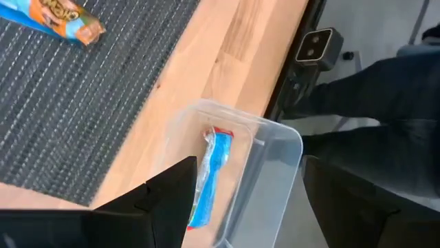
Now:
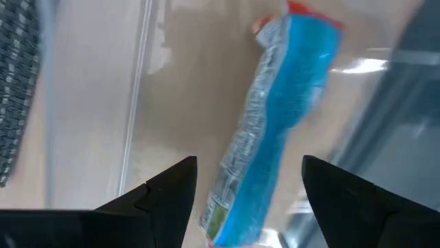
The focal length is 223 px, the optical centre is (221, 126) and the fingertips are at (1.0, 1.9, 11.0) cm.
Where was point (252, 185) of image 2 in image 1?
[206, 194]
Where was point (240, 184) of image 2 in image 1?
[201, 194]
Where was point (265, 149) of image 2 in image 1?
[210, 178]
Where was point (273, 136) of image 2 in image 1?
[212, 173]
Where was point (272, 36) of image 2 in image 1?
[210, 140]
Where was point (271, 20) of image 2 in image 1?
[209, 133]
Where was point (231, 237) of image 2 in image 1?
[197, 221]
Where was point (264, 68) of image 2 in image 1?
[206, 151]
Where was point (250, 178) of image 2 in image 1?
[205, 190]
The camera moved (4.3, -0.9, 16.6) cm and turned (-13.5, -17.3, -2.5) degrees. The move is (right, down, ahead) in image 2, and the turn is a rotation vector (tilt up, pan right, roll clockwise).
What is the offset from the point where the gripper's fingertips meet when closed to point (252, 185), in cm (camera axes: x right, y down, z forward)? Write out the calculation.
Match in image 1: (206, 194)
Lens distortion: small
Without the rotation = (206, 194) rotated by (13.5, 17.3, 2.5) degrees = (272, 141)
Shift in y = 141 - 185 = -44 px
Pixels from centre = 141 - 126 = 15 px
Depth = (focal length * move down - pixels from centre * move ahead) / shift = (223 * (-0.9) - 15 * 16.6) / (-44) = (-200.7 - 249) / (-44) = -449.7 / (-44) = 10.2 cm
Right of the camera = (x - centre x) * depth / focal length = (252 - 221) * 10.2 / 223 = 1.4 cm
Down from the camera = (y - centre y) * depth / focal length = (185 - 126) * 10.2 / 223 = 2.7 cm
From the fingertips = (right, down, depth) - fingertips = (1.4, 2.7, 10.2) - (1.0, 1.9, 11.0) = (0.4, 0.8, -0.8) cm
Is that point where the fingertips would close? yes
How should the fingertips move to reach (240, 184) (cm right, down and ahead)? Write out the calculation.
Match in image 1: (201, 194)
Lens distortion: small
Without the rotation = (201, 194) rotated by (13.5, 17.3, 2.5) degrees = (267, 140)
Shift in y = 140 - 184 = -44 px
Pixels from centre = 140 - 126 = 14 px
Depth = (focal length * move down - pixels from centre * move ahead) / shift = (223 * (-0.9) - 14 * 16.6) / (-44) = (-200.7 - 232.4) / (-44) = -433.1 / (-44) = 9.8 cm
Right of the camera = (x - centre x) * depth / focal length = (240 - 221) * 9.8 / 223 = 0.8 cm
Down from the camera = (y - centre y) * depth / focal length = (184 - 126) * 9.8 / 223 = 2.5 cm
From the fingertips = (right, down, depth) - fingertips = (0.8, 2.5, 9.8) - (1.0, 1.9, 11.0) = (-0.2, 0.6, -1.2) cm
Is that point where the fingertips would close? yes
